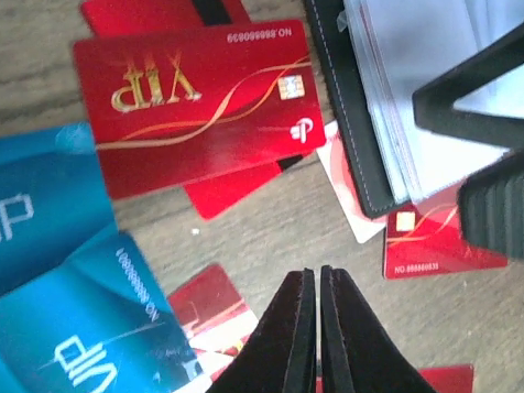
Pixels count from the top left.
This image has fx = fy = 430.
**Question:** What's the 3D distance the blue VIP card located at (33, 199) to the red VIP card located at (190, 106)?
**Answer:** Roughly 0.057 meters

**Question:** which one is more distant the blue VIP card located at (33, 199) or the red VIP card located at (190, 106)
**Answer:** The red VIP card

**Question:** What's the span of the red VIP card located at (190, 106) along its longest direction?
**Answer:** Roughly 0.085 meters

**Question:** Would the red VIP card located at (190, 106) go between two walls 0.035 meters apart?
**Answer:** No

